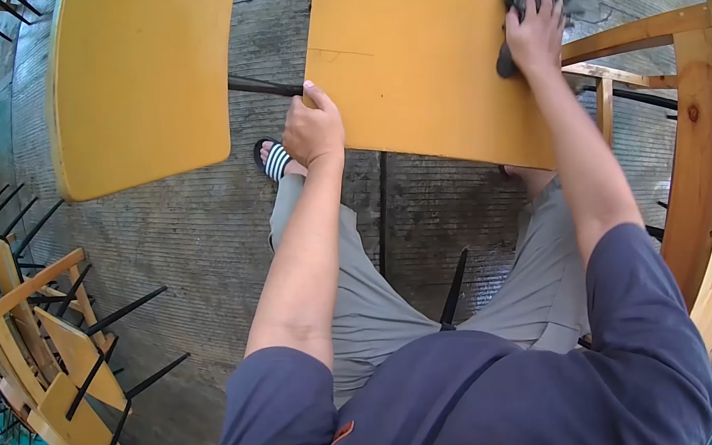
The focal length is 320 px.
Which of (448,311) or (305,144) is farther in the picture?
(448,311)

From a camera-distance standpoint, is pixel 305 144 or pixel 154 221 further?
pixel 154 221

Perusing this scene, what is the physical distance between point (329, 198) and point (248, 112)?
2.056ft

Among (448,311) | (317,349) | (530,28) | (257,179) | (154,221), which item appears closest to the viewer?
(317,349)

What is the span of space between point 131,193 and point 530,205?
4.185 ft

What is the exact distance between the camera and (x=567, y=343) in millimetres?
391

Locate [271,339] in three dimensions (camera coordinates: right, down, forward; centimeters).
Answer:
(-8.2, 11.2, 27.9)

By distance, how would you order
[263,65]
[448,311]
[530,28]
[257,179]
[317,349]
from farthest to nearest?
[257,179], [263,65], [448,311], [530,28], [317,349]

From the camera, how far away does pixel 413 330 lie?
1.535 feet

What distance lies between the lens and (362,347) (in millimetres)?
438

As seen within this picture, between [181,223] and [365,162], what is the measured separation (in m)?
0.692

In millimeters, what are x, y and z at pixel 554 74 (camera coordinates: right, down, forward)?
(274, -201, 335)

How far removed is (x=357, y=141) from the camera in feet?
1.514

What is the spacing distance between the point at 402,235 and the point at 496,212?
310 millimetres

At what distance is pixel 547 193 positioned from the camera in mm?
523

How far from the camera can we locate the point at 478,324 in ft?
1.477

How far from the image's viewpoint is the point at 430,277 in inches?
40.04

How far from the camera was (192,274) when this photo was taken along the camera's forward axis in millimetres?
1087

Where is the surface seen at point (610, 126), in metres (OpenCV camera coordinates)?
(0.767, -0.276, 0.683)

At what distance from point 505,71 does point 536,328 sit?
41.5cm

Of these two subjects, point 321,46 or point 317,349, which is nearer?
point 317,349

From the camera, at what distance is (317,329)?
313mm

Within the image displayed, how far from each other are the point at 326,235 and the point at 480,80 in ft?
1.095
